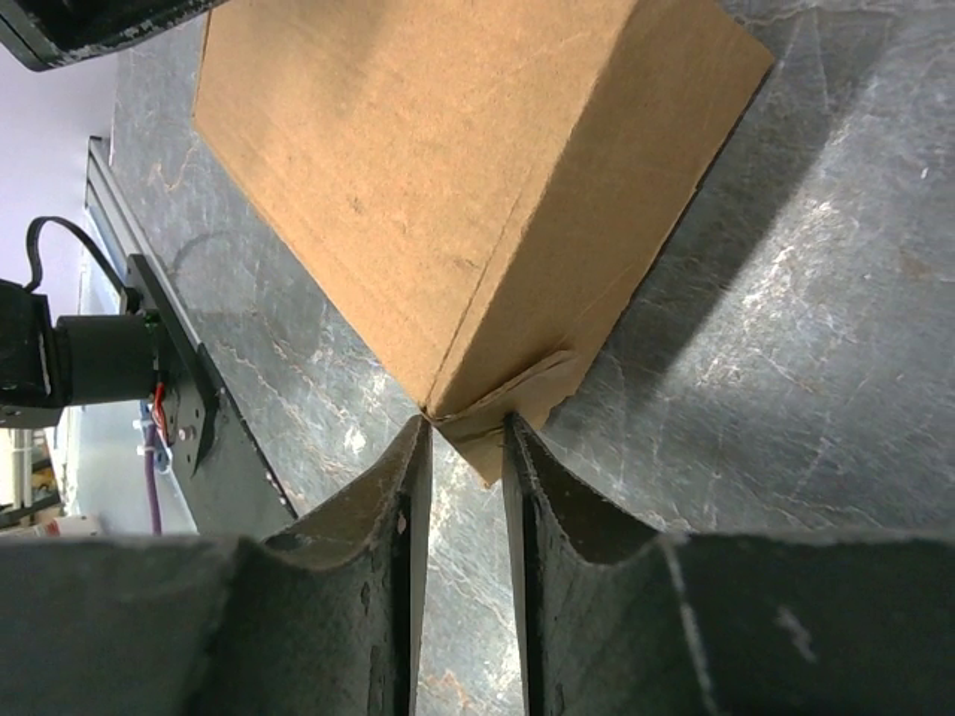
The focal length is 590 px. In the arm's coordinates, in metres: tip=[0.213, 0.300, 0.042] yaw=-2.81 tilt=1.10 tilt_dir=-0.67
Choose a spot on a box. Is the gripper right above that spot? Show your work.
Box: at (479, 170)
Where the gripper would land: (548, 417)
Gap right in the image ≈ 0.028 m (measured in the arm's xy plane; from this camera angle, the point appears left of the landing spot)
Gap up in the image ≈ 0.055 m
Image right, in the arm's axes = (cos(yaw), sin(yaw)) = (cos(-2.81), sin(-2.81)) = (-0.946, -0.326)
Image up, in the arm's axes = (-sin(yaw), cos(yaw)) = (0.326, -0.946)
Move = gap right × image right + gap up × image up = 0.028 × (-0.946, -0.326) + 0.055 × (0.326, -0.946) = (-0.009, -0.061) m
New position = tip + move = (0.213, 0.300) + (-0.009, -0.061) = (0.204, 0.239) m
Length of the move = √((-0.009)² + (-0.061)²) = 0.062 m
Lined up (within 0.02 m)? 0.062 ≥ 0.02, so no
